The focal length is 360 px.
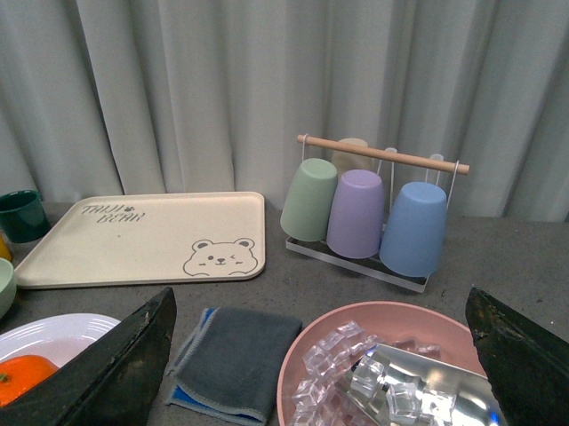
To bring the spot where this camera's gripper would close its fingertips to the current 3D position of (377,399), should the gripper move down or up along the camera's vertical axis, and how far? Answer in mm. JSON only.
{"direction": "down", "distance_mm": 131}

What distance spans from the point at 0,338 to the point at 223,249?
309 mm

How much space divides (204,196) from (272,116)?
23.1cm

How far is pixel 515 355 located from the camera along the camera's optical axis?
81 millimetres

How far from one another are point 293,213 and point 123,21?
0.408m

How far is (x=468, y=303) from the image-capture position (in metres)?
0.100

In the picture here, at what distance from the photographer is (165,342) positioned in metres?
0.092

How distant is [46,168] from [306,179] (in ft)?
1.873

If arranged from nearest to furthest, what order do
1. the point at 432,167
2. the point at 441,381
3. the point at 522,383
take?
the point at 522,383
the point at 441,381
the point at 432,167

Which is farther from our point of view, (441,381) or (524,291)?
(524,291)

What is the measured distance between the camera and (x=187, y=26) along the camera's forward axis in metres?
0.552

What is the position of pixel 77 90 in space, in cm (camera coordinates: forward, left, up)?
(61.6, 36.4, 22.4)

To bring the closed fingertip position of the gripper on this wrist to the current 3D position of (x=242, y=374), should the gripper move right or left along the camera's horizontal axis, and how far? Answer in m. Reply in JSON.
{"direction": "left", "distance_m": 0.054}

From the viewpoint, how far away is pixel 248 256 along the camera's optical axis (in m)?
0.581

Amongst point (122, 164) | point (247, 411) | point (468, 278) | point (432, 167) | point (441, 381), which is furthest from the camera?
point (122, 164)

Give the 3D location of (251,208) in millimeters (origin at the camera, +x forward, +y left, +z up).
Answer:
(720, 68, 19)

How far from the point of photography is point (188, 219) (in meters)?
0.679

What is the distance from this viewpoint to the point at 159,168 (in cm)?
71.9

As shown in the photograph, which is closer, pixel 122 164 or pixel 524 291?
pixel 524 291

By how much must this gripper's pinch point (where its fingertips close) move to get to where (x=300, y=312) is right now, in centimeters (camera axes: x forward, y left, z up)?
(38.0, -1.3, -10.7)

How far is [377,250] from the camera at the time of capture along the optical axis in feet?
1.656

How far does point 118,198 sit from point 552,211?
0.873 m

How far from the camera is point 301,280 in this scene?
1.768 ft

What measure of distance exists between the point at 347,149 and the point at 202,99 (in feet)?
0.893

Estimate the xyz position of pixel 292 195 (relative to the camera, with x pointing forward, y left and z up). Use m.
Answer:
(0.522, -0.012, 0.032)

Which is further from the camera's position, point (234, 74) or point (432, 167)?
point (234, 74)

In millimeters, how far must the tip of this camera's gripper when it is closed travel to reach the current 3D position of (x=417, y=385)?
252
